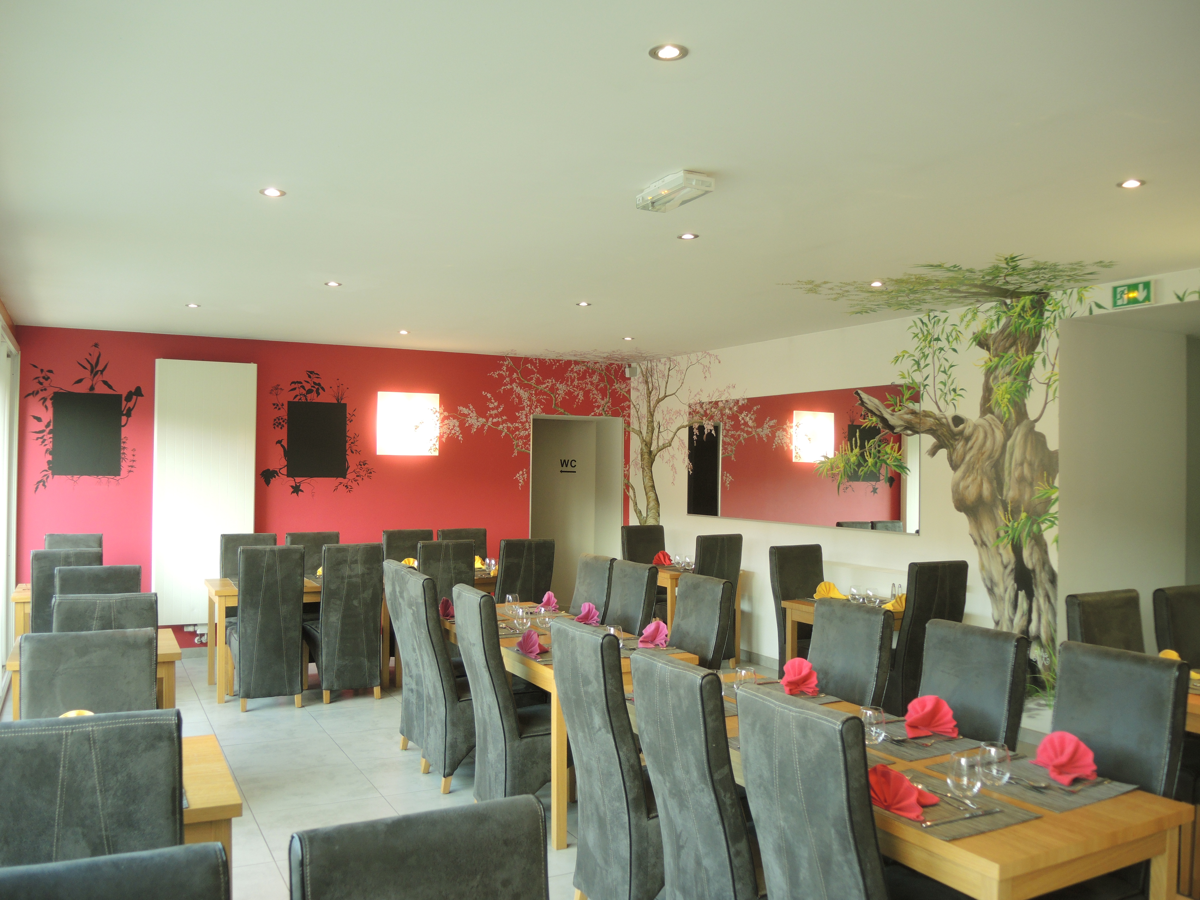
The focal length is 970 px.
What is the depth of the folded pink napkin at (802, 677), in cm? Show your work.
Endpoints: (796, 657), (796, 694)
True span ≈ 14.4 cm
Apparent span = 694 - 657 = 37 px
Distance = focal length × true span / apparent span = 970 × 14.4 / 37 = 377.5 cm
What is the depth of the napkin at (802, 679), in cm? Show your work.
Endpoints: (797, 657), (797, 693)
True span ≈ 14.2 cm
Apparent span = 693 - 657 = 36 px
Distance = focal length × true span / apparent span = 970 × 14.2 / 36 = 382.6 cm
